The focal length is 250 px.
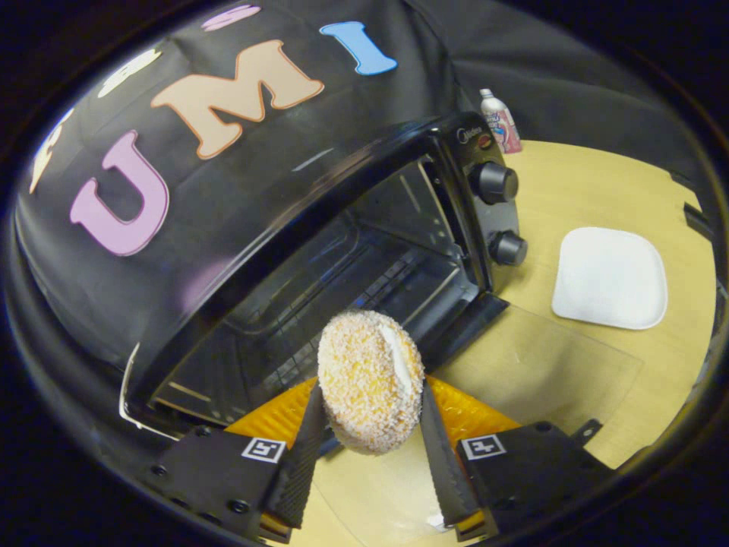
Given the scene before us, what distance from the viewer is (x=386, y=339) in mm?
116

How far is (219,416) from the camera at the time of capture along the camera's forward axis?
132 mm

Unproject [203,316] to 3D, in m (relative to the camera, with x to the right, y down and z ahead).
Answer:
(-0.073, 0.021, 0.093)

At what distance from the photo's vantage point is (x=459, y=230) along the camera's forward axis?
0.579 feet

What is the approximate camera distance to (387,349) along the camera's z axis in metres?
0.11

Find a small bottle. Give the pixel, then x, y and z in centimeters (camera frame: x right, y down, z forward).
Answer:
(500, 121), at (27.1, -36.3, 36.0)

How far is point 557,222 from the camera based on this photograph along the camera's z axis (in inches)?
10.06

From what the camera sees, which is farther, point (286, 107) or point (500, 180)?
point (286, 107)

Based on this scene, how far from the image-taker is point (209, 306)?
0.09m

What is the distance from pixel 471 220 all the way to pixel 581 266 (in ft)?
0.52

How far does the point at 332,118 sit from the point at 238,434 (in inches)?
26.02

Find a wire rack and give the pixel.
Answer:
(339,289)

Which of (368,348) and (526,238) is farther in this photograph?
(526,238)

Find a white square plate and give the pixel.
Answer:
[611, 278]

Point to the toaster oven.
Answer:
(339, 251)

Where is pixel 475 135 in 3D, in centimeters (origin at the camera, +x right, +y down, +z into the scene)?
(7.4, -11.0, 13.3)

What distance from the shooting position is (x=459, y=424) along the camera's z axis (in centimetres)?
7.6

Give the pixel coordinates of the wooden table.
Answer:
[642, 183]

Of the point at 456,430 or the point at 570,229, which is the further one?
the point at 570,229

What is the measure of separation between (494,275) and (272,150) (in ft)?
1.74

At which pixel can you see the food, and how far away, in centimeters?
(369, 380), 10.1 centimeters

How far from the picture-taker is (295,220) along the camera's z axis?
104 mm

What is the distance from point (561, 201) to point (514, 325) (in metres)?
0.25
